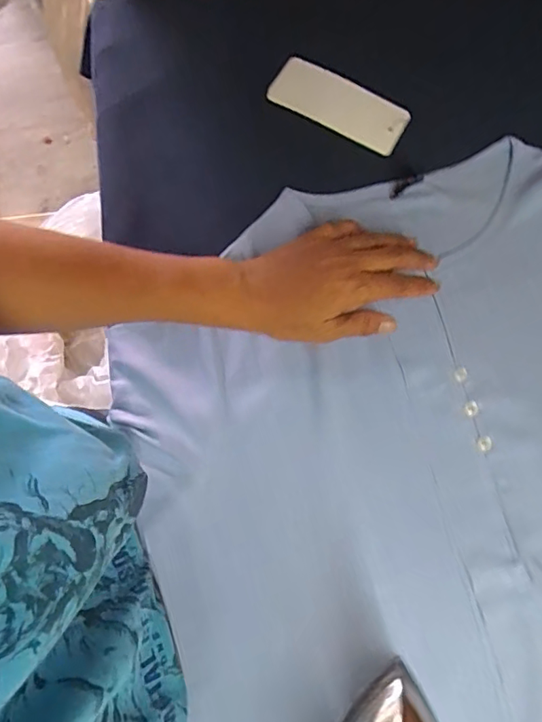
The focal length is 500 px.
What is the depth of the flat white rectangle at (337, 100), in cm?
43.8
